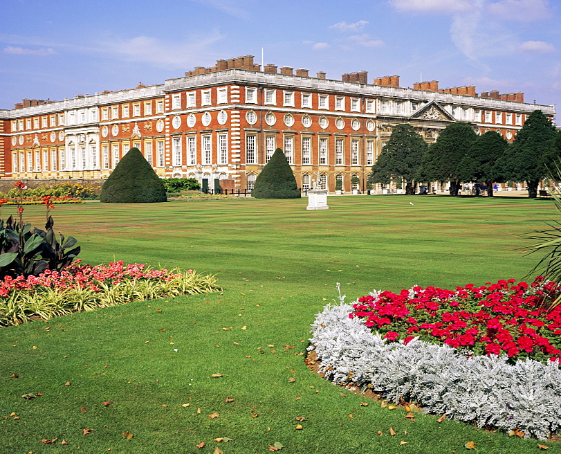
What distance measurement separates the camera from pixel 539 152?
60.4 m

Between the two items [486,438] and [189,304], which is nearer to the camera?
[486,438]

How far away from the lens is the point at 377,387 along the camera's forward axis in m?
5.93

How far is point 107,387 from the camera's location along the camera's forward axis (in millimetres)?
6163

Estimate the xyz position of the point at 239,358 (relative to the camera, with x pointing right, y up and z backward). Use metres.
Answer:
(-0.43, -1.39, -7.00)

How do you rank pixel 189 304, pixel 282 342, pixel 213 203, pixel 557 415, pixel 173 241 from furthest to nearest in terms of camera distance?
pixel 213 203 → pixel 173 241 → pixel 189 304 → pixel 282 342 → pixel 557 415

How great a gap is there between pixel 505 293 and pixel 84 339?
5.06 metres

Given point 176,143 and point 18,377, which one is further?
point 176,143

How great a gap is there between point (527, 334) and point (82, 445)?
3.98m

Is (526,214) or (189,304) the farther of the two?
(526,214)

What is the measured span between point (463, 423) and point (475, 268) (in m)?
7.88

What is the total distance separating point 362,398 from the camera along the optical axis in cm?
591

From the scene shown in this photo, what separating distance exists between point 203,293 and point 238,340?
2.66 metres

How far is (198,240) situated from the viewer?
18.5m

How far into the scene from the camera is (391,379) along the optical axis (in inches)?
228

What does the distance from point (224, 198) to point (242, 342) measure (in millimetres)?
49461

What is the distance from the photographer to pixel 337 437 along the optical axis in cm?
509

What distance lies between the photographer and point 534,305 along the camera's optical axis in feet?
23.8

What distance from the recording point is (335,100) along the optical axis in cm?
7773

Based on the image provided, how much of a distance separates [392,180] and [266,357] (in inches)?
2795

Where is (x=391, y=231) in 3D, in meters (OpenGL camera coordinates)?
(3.56, -0.14, -21.14)

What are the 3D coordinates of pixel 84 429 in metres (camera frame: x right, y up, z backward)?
(-1.55, -1.60, -5.20)

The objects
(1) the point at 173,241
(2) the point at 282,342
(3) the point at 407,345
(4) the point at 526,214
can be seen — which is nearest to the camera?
(3) the point at 407,345
